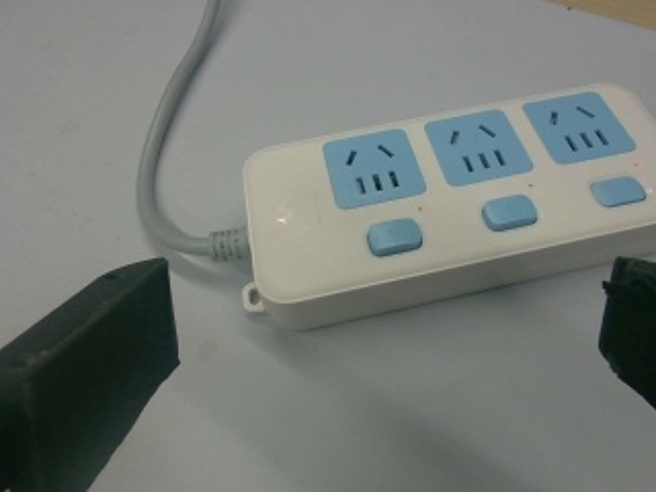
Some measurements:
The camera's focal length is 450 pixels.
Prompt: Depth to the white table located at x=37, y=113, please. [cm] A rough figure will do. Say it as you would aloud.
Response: Twenty-five centimetres

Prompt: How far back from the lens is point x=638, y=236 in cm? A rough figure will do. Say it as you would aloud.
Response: Fifteen centimetres

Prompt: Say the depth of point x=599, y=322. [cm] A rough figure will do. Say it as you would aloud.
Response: Sixteen centimetres

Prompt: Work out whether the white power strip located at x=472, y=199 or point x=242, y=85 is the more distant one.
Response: Point x=242, y=85

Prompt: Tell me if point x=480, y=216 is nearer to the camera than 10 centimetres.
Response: Nope

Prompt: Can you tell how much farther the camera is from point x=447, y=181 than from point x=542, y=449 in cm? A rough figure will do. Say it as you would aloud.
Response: Two centimetres

